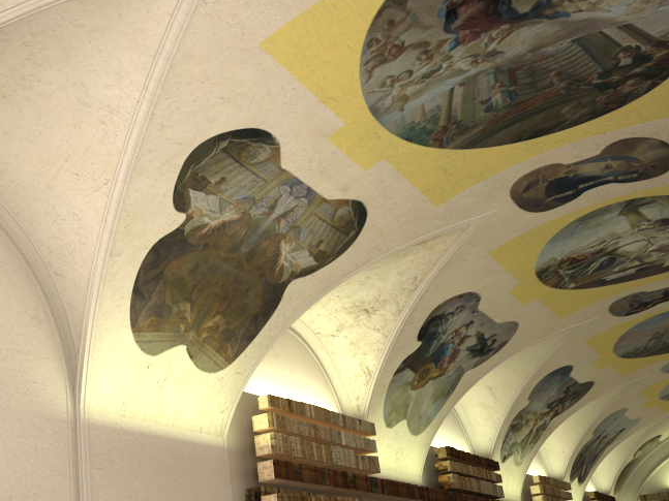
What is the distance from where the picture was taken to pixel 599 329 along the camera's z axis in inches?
886

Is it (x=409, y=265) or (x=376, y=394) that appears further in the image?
(x=376, y=394)

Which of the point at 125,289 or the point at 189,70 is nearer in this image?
the point at 189,70

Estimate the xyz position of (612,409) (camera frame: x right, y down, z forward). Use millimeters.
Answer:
(8912, 5142, 30186)

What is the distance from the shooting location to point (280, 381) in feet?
50.8

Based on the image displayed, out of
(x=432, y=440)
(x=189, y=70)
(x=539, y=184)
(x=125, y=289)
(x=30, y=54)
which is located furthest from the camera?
(x=432, y=440)

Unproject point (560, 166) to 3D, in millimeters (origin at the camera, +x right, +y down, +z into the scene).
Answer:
(3371, -1245, 14136)

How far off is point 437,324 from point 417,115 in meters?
6.67

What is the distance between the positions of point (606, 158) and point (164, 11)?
7.85m

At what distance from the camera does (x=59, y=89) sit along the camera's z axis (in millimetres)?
9174

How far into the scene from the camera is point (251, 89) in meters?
10.1

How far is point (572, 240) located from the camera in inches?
669

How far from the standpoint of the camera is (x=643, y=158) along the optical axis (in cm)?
1422

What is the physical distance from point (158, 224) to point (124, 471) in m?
3.04

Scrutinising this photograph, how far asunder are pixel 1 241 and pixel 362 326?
7894mm

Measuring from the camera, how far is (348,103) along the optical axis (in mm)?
11057

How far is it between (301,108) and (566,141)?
4497 mm

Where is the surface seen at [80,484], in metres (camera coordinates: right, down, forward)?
(-2.90, 2.68, 10.17)

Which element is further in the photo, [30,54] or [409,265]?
[409,265]

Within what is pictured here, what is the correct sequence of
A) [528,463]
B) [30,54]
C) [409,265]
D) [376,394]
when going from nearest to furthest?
[30,54]
[409,265]
[376,394]
[528,463]

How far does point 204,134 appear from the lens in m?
10.3

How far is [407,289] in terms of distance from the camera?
1615cm

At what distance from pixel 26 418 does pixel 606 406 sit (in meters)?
23.2
